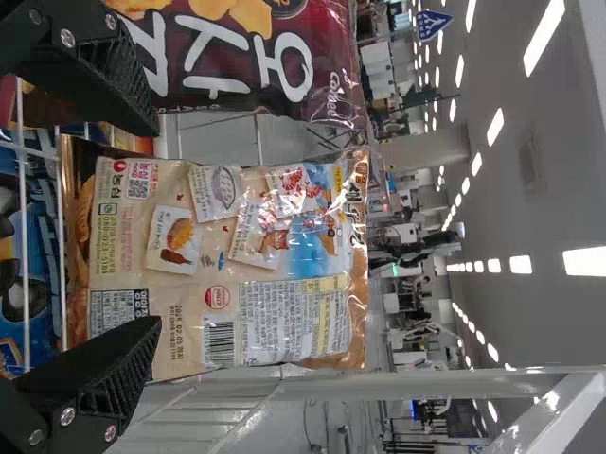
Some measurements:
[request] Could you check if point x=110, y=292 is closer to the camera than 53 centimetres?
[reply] yep
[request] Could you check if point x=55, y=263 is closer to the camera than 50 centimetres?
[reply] yep
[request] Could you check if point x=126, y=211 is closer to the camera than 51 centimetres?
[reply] yep
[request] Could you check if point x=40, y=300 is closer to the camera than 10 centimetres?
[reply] nope
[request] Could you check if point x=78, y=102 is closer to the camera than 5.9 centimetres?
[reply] nope
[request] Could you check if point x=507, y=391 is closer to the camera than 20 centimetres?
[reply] nope
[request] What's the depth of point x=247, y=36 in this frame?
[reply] 25.2 centimetres
